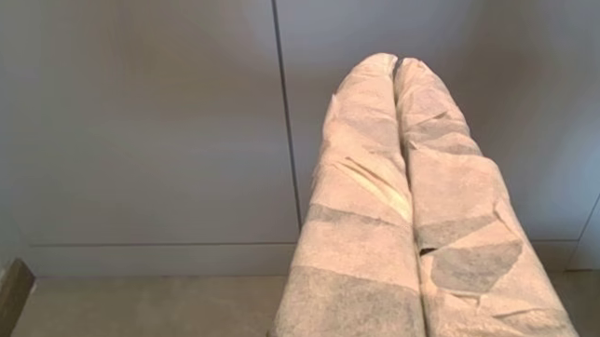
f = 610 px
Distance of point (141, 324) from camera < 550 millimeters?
no
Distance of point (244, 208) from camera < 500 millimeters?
no
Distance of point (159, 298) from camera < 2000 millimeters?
yes
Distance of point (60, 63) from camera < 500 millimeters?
no
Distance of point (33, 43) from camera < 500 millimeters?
no
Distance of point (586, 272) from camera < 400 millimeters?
no
